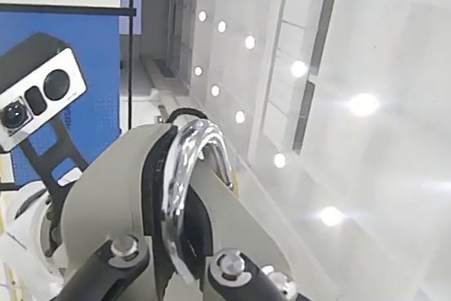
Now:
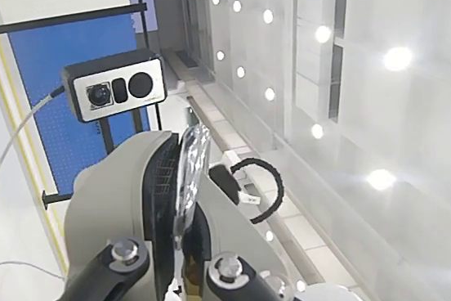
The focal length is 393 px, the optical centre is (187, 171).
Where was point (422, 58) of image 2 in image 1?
[386, 108]
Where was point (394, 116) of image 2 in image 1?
[353, 158]
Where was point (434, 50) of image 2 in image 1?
[398, 102]
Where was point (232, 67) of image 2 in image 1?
[207, 84]
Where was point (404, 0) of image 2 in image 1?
[377, 51]
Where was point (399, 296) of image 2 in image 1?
out of view
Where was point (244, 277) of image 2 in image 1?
on the gripper
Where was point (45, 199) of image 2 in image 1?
out of view
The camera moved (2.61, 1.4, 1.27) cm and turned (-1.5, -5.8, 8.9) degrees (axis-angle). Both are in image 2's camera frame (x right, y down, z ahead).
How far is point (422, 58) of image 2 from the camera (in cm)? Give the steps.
Same point in image 1: (386, 108)
Lens distortion: too large to triangulate
Estimated depth ≈ 461.1 cm
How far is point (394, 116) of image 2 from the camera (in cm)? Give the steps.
Same point in image 1: (353, 158)
Lens distortion: small
Without the rotation = (353, 158) rotated by (1.5, 5.8, -8.9) degrees = (397, 117)
Parallax in x = 397 - 394 = 3 px, too small to triangulate
Estimated depth ≈ 517.5 cm
